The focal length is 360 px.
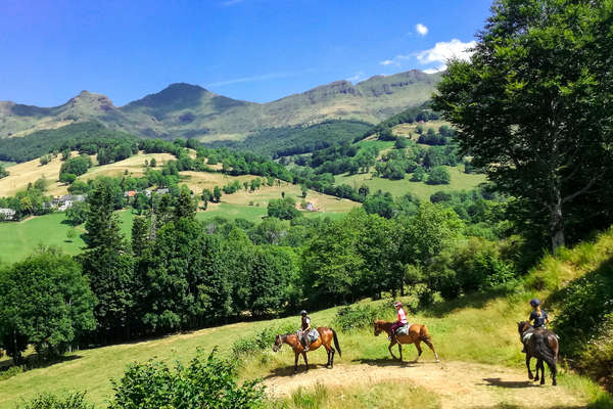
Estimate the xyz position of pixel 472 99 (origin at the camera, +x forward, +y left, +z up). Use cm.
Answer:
(2091, -969, 611)

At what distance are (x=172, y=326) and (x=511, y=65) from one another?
186 feet

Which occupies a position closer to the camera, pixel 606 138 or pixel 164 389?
pixel 164 389

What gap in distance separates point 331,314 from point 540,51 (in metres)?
43.1

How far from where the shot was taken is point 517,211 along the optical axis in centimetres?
2291

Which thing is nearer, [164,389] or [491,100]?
[164,389]

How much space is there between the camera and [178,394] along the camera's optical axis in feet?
28.8

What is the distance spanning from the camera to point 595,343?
12477 millimetres

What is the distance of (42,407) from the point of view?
1231 cm

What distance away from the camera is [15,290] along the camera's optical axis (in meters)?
45.7

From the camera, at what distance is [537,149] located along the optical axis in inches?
814

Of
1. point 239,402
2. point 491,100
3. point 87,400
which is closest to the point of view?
point 239,402

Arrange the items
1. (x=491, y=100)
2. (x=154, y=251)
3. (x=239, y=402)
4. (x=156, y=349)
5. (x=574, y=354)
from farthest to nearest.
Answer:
(x=154, y=251) > (x=156, y=349) > (x=491, y=100) > (x=574, y=354) > (x=239, y=402)

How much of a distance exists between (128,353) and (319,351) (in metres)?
39.9

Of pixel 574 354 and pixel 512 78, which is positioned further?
pixel 512 78

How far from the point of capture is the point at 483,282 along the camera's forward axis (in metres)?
25.2

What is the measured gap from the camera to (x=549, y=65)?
19.0 metres

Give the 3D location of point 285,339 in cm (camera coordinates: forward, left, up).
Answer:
(1683, 98, -636)

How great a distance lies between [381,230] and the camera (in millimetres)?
67438

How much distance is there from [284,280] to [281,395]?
57.9 m

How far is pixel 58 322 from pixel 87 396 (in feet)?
71.1

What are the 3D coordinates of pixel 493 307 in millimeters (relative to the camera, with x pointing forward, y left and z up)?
(19906, -10415, -5704)

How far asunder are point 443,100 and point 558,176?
25.3ft
